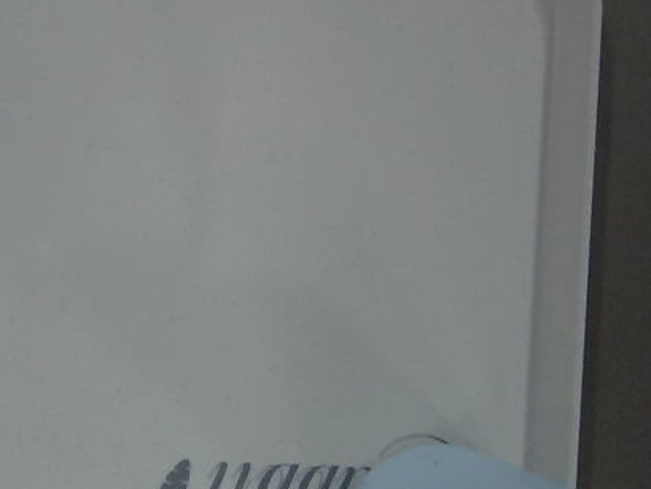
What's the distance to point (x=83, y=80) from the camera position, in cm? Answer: 20.9 centimeters from the camera.
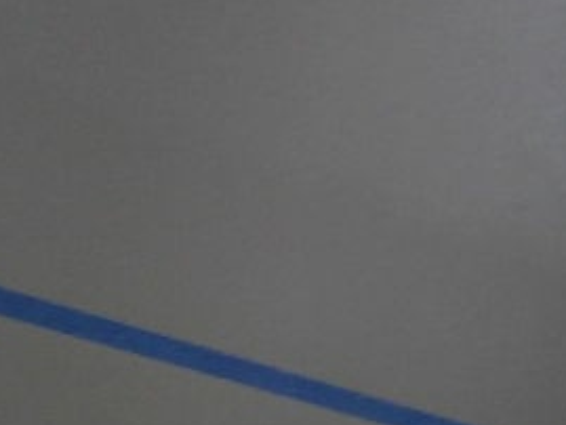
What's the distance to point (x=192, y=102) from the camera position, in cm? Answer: 39.4 centimeters from the camera.
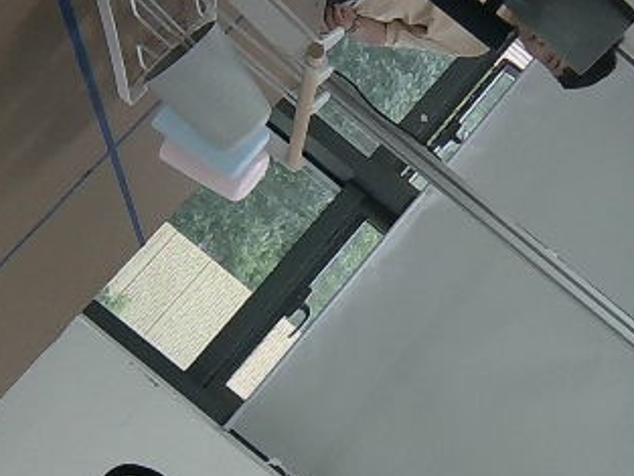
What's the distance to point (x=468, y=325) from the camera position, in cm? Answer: 277.9 centimeters from the camera.
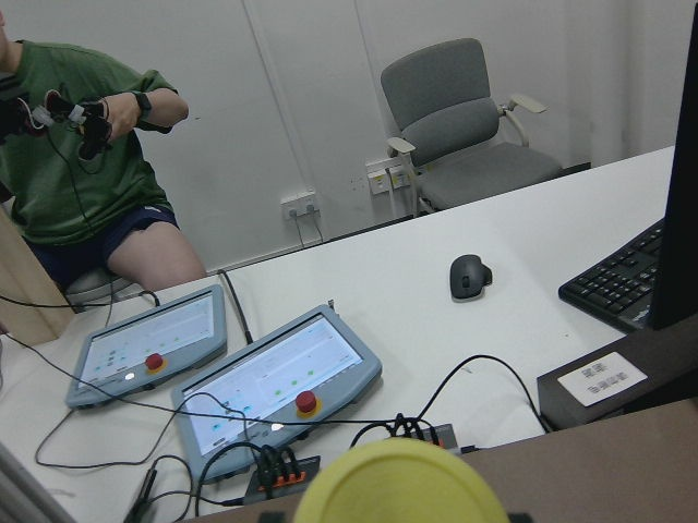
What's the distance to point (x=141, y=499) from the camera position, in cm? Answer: 63.7 centimeters from the camera.
